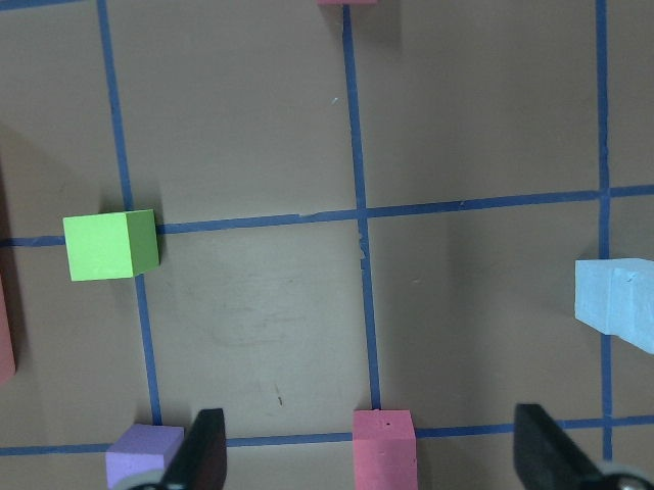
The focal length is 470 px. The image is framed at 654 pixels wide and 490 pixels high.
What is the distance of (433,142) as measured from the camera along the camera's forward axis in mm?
468

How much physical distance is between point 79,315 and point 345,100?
1.184ft

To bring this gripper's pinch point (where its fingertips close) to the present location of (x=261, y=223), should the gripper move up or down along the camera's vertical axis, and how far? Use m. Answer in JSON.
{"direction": "up", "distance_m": 0.082}

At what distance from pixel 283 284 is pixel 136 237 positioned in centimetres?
15.0

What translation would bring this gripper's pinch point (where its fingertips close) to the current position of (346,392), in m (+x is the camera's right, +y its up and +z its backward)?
(0.006, -0.097, -0.343)

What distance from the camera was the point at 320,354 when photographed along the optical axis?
1.639 ft

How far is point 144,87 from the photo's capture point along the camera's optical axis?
47.5 centimetres

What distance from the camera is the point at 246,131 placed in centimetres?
47.6

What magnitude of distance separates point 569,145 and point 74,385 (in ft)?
1.884

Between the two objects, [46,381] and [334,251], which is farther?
[46,381]

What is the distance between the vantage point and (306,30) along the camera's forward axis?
461mm

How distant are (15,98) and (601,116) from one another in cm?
58.5

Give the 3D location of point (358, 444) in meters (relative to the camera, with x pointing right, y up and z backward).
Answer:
(0.028, -0.192, -0.461)

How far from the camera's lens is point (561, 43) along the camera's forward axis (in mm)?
451

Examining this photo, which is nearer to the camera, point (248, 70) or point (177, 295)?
point (248, 70)

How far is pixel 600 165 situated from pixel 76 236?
0.505 m

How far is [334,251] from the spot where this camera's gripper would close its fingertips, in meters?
0.330

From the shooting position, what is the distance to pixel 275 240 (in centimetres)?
48.7

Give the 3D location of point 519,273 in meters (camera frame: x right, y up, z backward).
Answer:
(0.192, -0.026, -0.479)

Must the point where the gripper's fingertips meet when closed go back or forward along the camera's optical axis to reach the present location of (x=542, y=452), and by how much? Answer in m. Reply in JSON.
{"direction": "back", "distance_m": 0.035}

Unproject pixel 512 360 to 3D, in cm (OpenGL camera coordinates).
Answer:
(18.9, -11.8, -49.0)

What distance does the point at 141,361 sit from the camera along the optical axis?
0.511 metres

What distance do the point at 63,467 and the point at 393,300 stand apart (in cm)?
41.4

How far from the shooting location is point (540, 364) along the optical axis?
48.9 centimetres

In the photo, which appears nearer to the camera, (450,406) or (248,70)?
(248,70)
